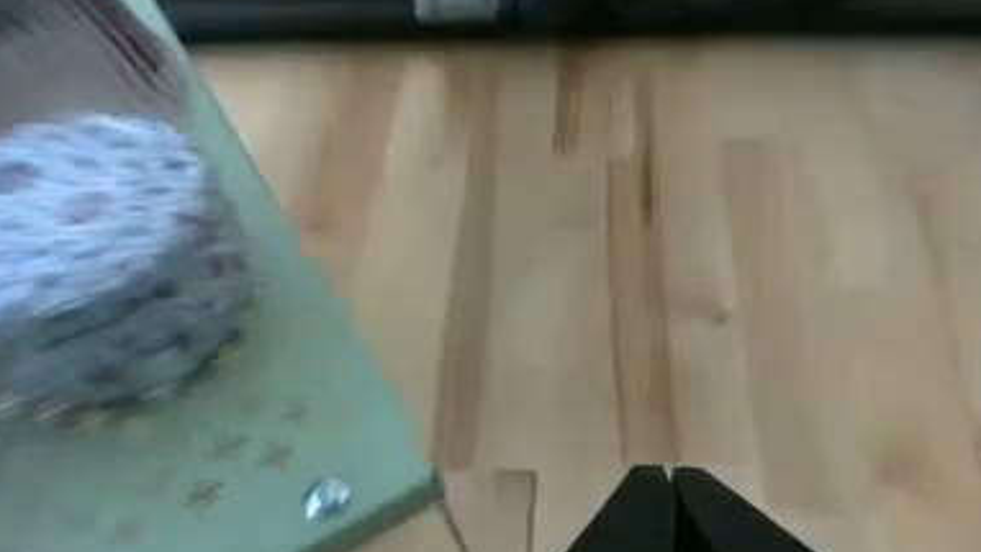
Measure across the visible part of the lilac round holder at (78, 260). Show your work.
Physical size: about 6.7 cm
Edges: (6, 135), (139, 401)
Size in the image = sqrt((139 - 6)^2 + (401 - 135)^2) = 297 px
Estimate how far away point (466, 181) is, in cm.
42.4
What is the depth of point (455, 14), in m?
0.48
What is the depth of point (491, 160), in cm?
43.3
